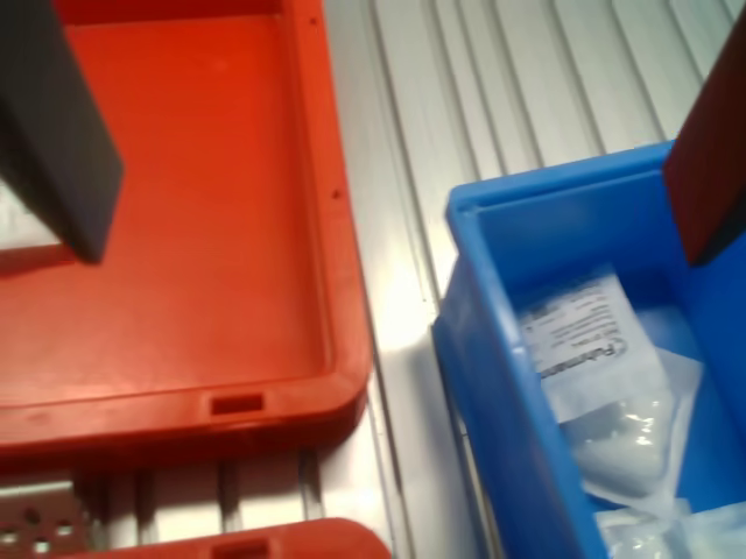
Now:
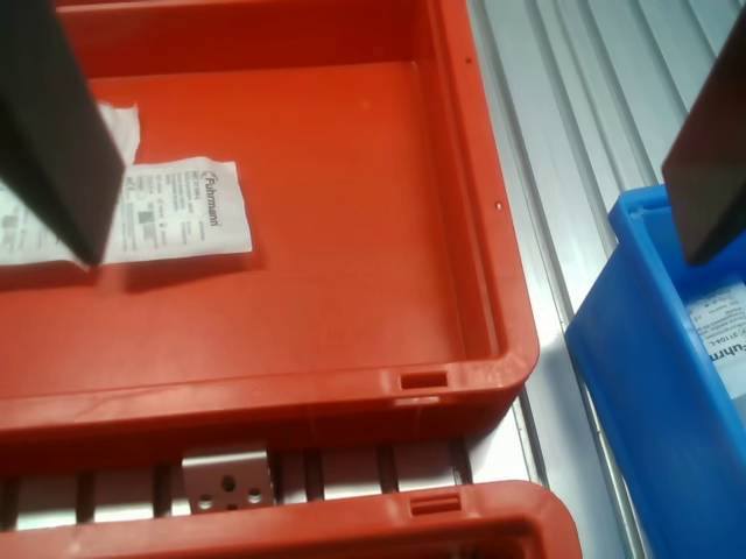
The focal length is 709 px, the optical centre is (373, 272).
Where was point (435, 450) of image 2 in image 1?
[282, 464]
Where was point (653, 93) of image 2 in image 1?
[545, 51]
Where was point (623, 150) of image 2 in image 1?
[508, 118]
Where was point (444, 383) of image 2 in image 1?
[261, 408]
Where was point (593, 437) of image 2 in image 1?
[456, 442]
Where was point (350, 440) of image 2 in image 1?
[181, 461]
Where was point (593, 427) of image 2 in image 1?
[457, 431]
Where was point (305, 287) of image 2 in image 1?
[146, 283]
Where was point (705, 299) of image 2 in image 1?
[572, 293]
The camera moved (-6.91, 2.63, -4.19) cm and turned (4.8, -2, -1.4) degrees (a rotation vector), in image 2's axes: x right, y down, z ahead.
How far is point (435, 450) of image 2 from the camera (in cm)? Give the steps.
In image 1: (282, 464)
Lens distortion: small
Without the rotation = (282, 464) rotated by (-4.8, 2, 1.4) degrees = (299, 526)
Disparity in x = 299 - 435 = -136 px
Pixels from centre = 299 - 373 = -74 px
Depth = (focal length * move right - pixels from centre * move ahead) / disparity = (709 * (-6.91) - (-74) * (-4.19)) / (-136) = (-4899.19 - 310.06) / (-136) = -5209.25 / (-136) = 38.3 cm
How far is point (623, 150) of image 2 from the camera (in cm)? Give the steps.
In image 1: (508, 118)
Lens distortion: small
Without the rotation = (508, 118) rotated by (-4.8, 2, 1.4) degrees = (535, 182)
Disparity in x = 535 - 623 = -88 px
Pixels from centre = 535 - 373 = 162 px
Depth = (focal length * move right - pixels from centre * move ahead) / disparity = (709 * (-6.91) - 162 * (-4.19)) / (-88) = (-4899.19 - (-678.78)) / (-88) = -4220.41 / (-88) = 48.0 cm
